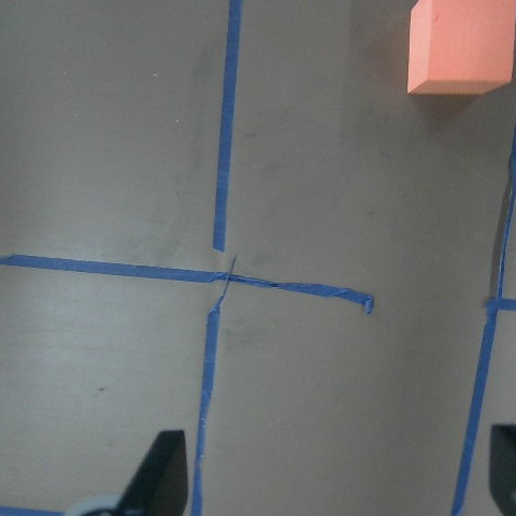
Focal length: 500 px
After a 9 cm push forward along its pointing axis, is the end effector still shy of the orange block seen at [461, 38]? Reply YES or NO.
YES
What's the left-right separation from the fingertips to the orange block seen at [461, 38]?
Probably 9.9 cm right.
